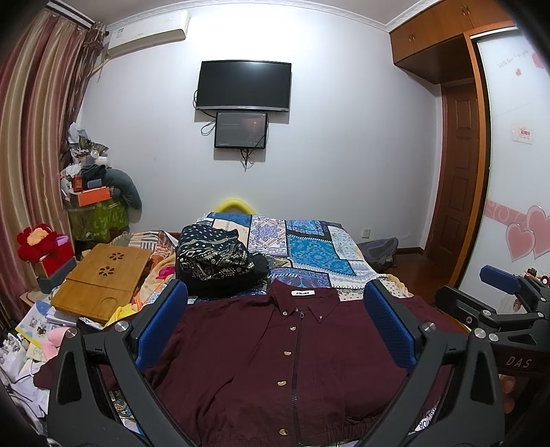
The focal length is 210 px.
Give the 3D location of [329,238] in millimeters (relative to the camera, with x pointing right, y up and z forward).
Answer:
(263, -73, 990)

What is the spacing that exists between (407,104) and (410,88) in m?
0.215

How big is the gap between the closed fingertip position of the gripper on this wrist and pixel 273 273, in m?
0.516

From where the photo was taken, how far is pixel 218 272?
51.9 cm

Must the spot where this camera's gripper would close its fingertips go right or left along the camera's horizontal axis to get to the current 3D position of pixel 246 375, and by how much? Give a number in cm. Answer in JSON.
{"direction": "left", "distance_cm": 4.4}

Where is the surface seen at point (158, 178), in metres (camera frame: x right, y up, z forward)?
(-0.970, 0.369, 1.549)

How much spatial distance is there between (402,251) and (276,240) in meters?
1.871

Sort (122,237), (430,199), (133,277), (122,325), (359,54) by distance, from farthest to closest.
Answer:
(430,199), (359,54), (122,237), (133,277), (122,325)

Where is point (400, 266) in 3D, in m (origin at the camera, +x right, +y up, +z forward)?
(1.249, -0.433, 1.807)

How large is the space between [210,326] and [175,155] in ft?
4.956

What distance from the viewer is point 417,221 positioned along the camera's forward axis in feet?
6.571

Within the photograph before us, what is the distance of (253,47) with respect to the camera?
4.261 feet

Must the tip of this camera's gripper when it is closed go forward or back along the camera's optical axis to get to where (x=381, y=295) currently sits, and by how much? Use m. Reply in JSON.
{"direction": "back", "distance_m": 0.038}

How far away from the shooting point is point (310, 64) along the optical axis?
1.398 m

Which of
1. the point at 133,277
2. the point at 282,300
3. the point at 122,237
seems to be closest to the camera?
the point at 282,300

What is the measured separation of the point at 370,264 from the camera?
1.604 m

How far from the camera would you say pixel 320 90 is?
148.4 centimetres

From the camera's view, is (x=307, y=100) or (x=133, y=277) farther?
(x=307, y=100)

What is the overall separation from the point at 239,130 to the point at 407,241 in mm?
2082

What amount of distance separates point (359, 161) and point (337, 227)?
36.62 inches

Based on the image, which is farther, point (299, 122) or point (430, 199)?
point (430, 199)

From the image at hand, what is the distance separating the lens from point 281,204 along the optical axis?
69.15 inches

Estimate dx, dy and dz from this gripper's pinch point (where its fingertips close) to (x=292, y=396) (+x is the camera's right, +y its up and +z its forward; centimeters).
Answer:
(2.4, -19.9, 8.1)

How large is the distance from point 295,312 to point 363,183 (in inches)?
63.74

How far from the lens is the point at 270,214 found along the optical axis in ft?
5.815

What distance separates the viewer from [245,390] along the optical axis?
230 millimetres

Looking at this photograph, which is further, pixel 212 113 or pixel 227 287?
pixel 212 113
